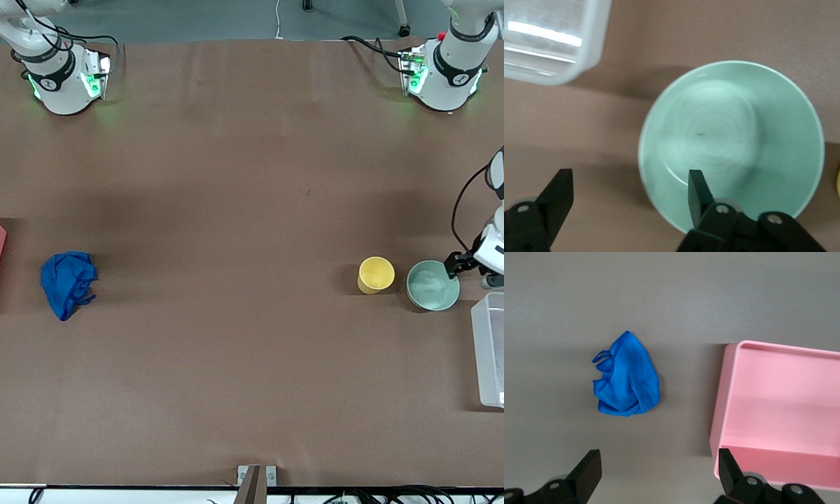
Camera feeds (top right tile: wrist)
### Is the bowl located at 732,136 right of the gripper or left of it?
Right.

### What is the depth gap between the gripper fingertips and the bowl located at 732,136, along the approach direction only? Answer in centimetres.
Approximately 5.0 cm.

